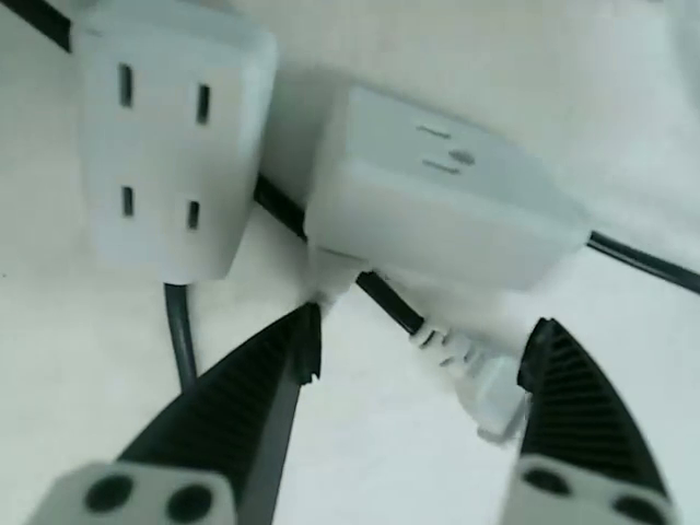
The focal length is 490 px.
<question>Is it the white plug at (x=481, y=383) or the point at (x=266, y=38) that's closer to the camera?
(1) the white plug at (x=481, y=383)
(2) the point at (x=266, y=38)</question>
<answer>(2) the point at (x=266, y=38)</answer>
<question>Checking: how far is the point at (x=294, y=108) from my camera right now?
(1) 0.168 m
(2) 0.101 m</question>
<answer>(2) 0.101 m</answer>
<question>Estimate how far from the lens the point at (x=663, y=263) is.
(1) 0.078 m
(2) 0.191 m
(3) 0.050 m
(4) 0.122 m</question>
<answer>(4) 0.122 m</answer>
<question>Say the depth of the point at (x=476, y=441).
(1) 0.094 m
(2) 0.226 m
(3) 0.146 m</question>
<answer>(3) 0.146 m</answer>
